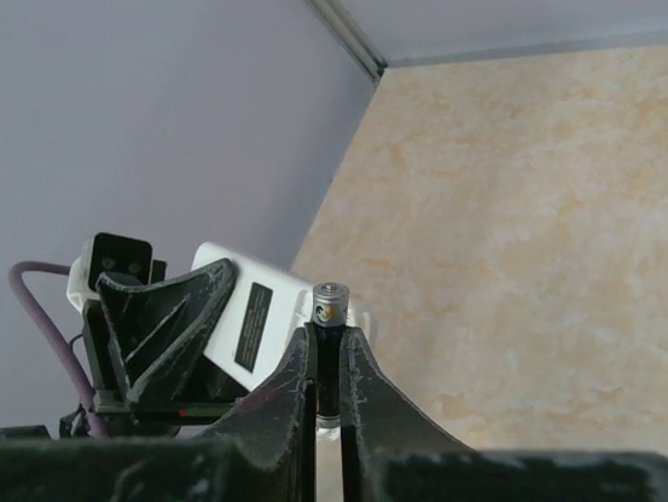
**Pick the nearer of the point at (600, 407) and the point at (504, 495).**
the point at (504, 495)

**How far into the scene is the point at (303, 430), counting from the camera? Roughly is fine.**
8 centimetres

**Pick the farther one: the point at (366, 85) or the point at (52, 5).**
the point at (366, 85)

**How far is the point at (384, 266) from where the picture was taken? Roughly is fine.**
68 centimetres

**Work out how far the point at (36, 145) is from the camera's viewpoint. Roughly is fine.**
57 centimetres

